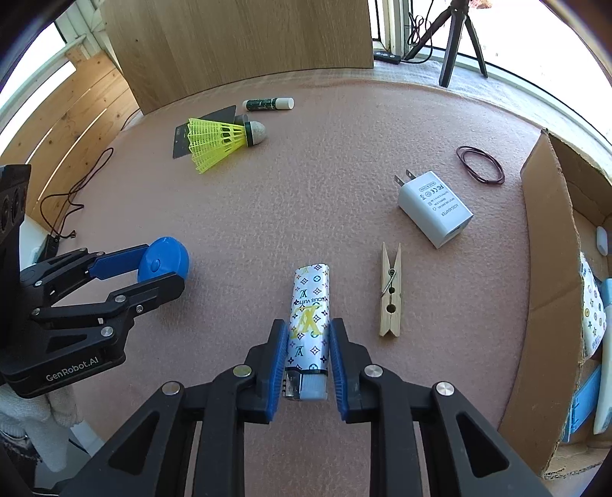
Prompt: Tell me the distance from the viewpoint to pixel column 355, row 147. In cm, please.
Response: Looks like 19.7 cm.

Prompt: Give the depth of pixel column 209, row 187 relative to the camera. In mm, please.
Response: Somewhere near 213 mm.

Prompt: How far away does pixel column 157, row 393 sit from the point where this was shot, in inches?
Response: Depth: 2.4 in.

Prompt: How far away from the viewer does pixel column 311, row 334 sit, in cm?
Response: Its depth is about 11.4 cm.

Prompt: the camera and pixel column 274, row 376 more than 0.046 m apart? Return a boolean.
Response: True

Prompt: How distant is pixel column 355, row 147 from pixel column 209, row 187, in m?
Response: Straight line: 0.146 m.

